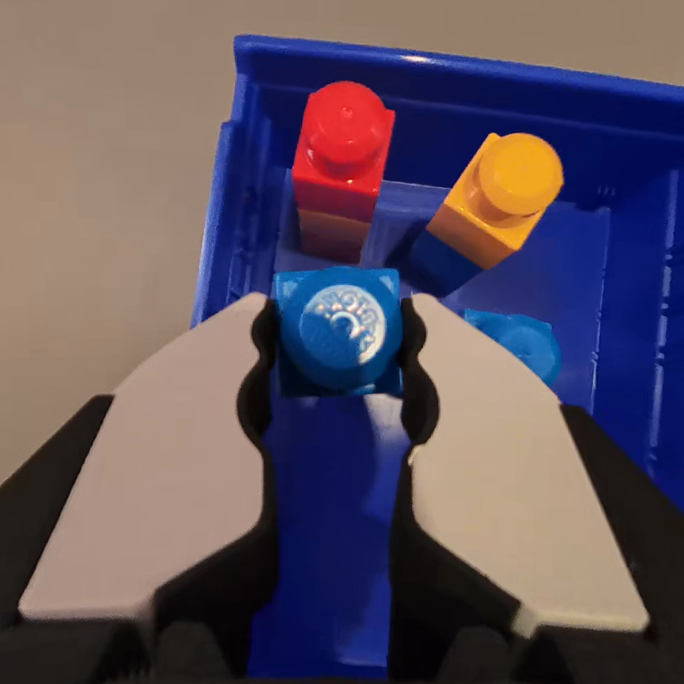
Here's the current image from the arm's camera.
<question>Can you tell how far the spot at (221, 540) is from the camera, in inches? Return JSON.</question>
<answer>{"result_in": 2.7}</answer>
<question>The spot at (181, 507) nearer to the lens than the spot at (220, 297)? Return JSON.</question>
<answer>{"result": true}</answer>
<question>Determine the additional camera distance of the spot at (297, 484) over the spot at (589, 92). [inches] Return JSON.</question>
<answer>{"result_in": 3.3}</answer>
<question>In three-dimensional space, how far apart are the spot at (220, 297) and the spot at (221, 540), in inches? Return JSON.</question>
<answer>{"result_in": 6.3}</answer>
